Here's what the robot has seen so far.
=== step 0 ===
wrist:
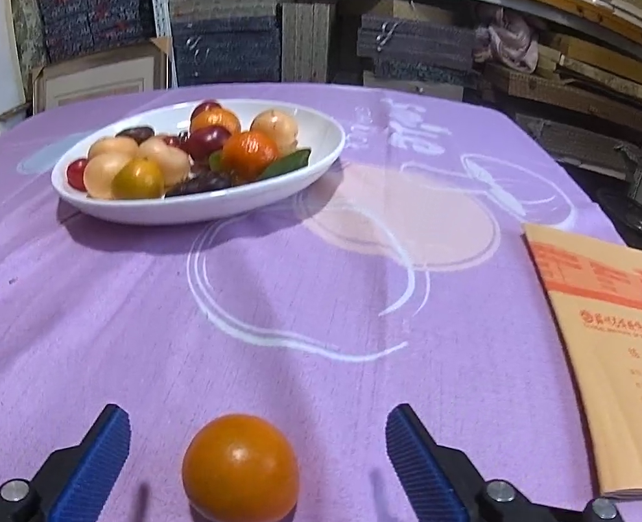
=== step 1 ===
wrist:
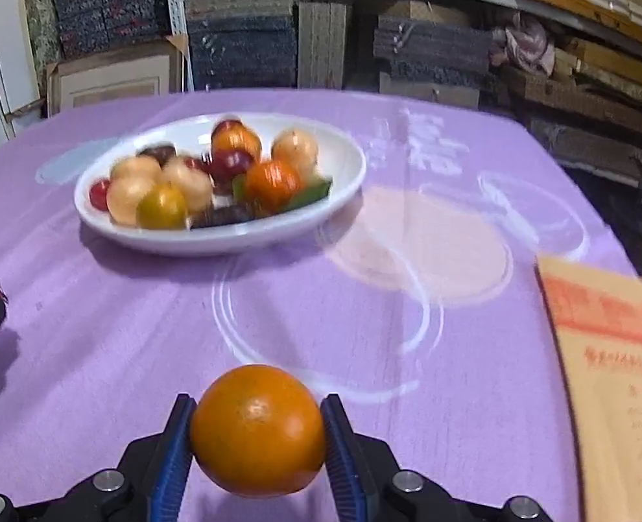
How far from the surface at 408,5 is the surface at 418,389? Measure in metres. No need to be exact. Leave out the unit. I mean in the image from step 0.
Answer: 1.40
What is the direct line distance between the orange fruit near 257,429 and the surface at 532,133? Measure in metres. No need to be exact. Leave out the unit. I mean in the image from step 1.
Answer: 1.41
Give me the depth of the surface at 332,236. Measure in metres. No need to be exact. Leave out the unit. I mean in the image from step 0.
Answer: 0.27
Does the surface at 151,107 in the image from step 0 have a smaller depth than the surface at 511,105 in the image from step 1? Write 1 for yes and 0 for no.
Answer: 1
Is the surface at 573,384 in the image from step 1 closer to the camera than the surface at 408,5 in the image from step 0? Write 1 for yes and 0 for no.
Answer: 1
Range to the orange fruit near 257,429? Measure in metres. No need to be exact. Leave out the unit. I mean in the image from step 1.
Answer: 0.10
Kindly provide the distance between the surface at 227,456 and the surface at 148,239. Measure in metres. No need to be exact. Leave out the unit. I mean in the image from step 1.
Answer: 0.19
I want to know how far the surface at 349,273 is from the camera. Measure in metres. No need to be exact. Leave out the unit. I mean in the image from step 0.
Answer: 0.24
